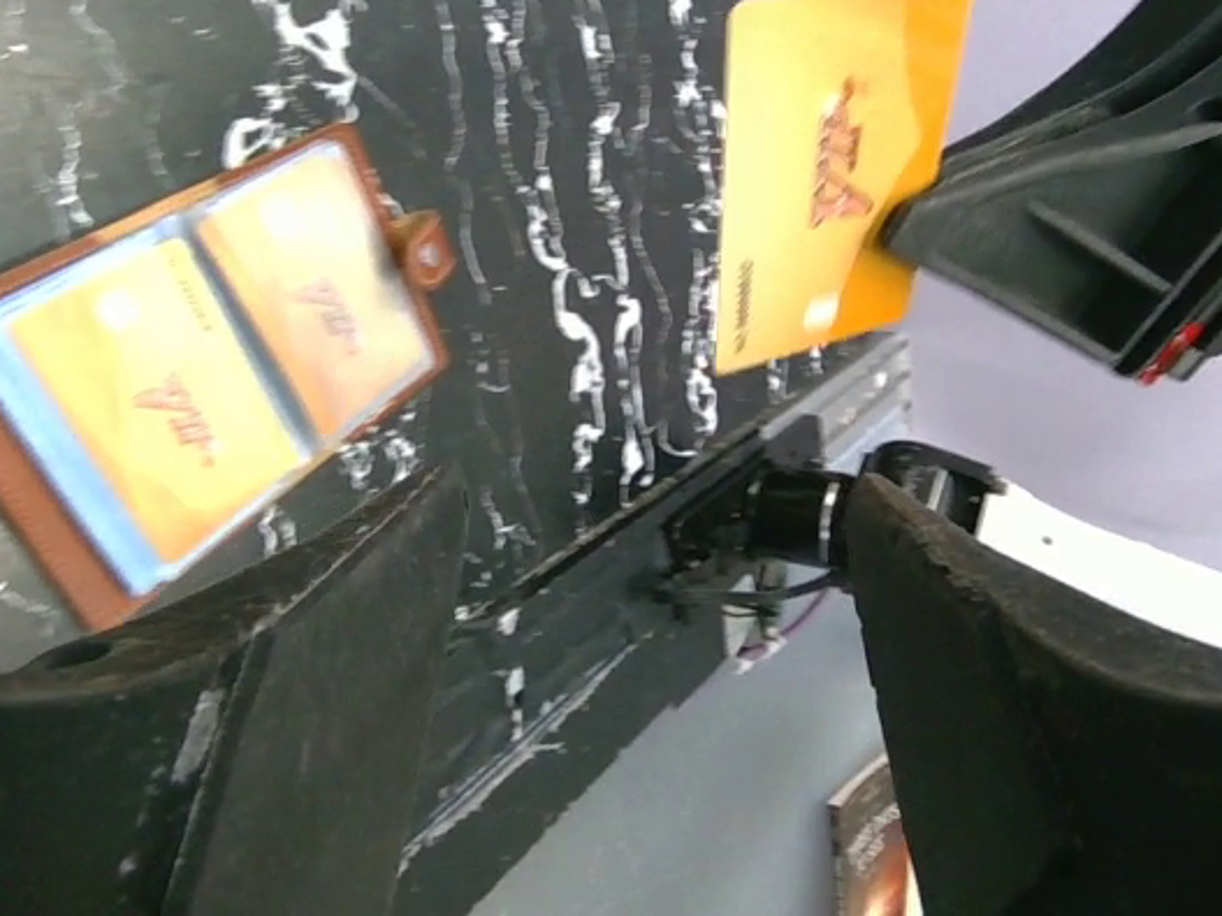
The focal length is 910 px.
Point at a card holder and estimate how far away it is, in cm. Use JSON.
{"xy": [147, 381], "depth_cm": 26.8}
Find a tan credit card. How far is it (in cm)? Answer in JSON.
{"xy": [842, 75], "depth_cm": 17.4}
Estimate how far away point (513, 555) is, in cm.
41.8
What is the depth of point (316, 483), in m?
0.329
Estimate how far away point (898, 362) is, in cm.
81.6
